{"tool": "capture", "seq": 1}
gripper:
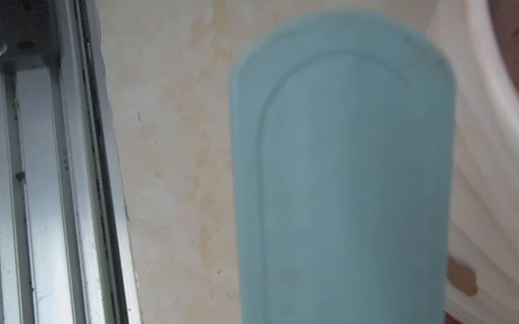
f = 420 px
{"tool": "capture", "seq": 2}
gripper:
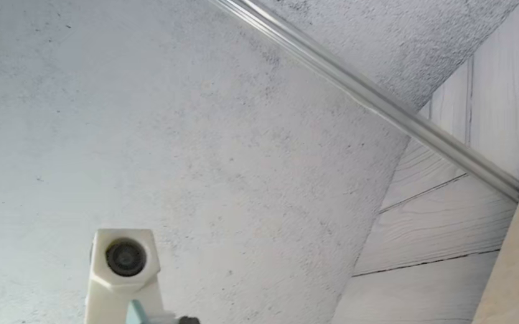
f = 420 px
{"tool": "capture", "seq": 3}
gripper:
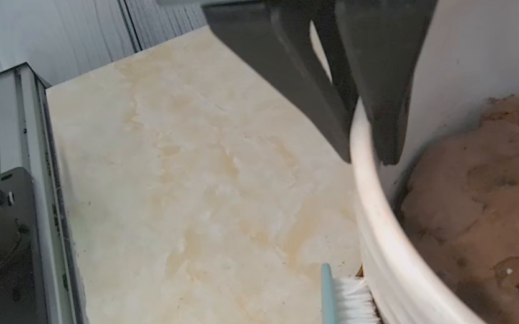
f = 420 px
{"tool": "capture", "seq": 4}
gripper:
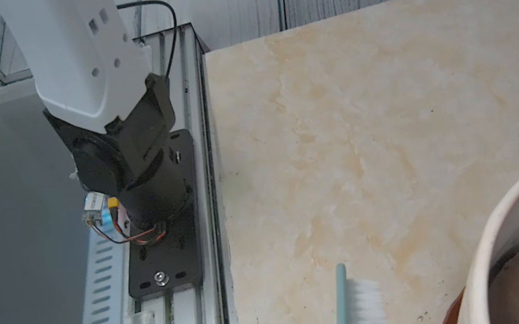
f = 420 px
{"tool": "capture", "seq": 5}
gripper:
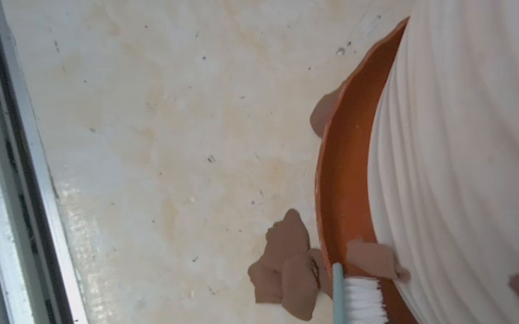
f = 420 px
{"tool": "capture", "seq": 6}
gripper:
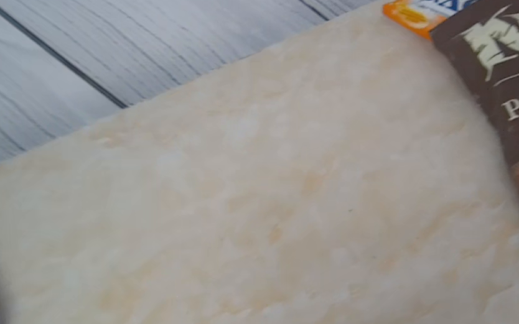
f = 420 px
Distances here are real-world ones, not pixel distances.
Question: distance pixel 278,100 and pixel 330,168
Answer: Roughly 3.5 inches.

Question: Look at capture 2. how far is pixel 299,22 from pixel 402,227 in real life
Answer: Roughly 16.5 inches.

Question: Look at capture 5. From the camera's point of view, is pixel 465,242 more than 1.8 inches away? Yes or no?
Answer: Yes.

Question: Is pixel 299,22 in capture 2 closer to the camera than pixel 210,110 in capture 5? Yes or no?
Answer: No.

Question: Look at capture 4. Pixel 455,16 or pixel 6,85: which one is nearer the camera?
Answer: Pixel 455,16.

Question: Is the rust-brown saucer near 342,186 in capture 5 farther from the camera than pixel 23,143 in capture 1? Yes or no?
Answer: No.

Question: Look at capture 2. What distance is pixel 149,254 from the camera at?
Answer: Roughly 9.7 inches.

